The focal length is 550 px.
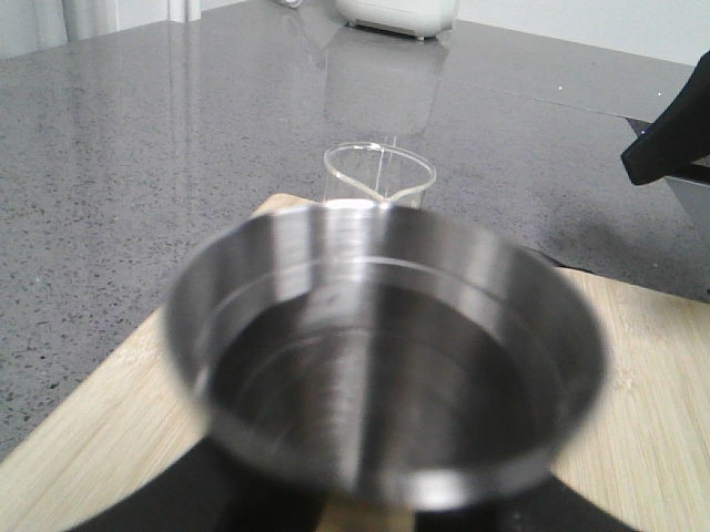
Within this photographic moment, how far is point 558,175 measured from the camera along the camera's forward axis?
0.485m

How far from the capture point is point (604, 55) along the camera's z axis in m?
1.110

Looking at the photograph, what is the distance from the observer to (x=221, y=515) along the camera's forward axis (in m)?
0.061

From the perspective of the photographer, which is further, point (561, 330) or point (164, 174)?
point (164, 174)

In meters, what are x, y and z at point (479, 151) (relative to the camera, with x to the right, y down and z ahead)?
(0.115, -0.086, 0.506)

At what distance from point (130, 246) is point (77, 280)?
3.6 centimetres

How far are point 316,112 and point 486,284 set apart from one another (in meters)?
0.436

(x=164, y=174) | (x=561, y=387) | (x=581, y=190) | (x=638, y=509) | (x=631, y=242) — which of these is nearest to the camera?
(x=561, y=387)

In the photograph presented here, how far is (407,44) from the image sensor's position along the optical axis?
88.8 cm

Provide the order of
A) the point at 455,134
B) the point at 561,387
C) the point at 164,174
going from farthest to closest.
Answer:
the point at 455,134 > the point at 164,174 > the point at 561,387

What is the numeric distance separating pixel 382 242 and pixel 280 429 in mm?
48

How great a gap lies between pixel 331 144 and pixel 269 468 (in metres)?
0.409

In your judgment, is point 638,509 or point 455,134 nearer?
point 638,509

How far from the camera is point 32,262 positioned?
10.50 inches

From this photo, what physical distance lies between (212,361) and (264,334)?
0.048 ft

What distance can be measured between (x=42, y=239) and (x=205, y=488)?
262mm

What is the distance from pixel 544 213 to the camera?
0.410 metres

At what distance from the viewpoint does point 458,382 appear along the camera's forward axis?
0.395 feet

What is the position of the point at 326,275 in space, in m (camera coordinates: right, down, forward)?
(-0.007, 0.007, 0.129)

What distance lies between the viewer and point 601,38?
3.905ft

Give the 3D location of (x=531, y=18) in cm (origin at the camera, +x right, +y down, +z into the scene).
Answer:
(38.2, -48.9, 119.4)

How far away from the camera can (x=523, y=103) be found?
0.683 metres

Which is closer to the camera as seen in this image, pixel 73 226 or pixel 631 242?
pixel 73 226
